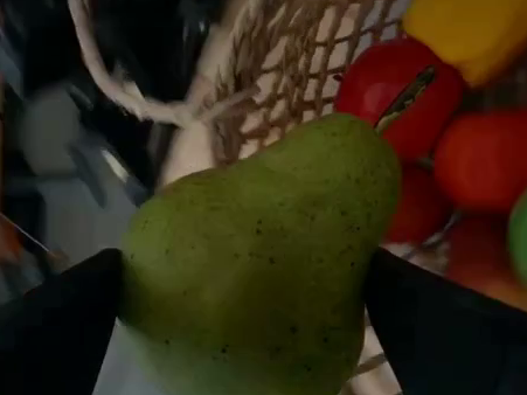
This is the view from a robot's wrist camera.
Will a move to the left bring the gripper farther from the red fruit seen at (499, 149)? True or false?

true

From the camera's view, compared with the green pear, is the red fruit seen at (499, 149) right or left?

right

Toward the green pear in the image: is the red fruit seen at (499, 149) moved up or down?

down

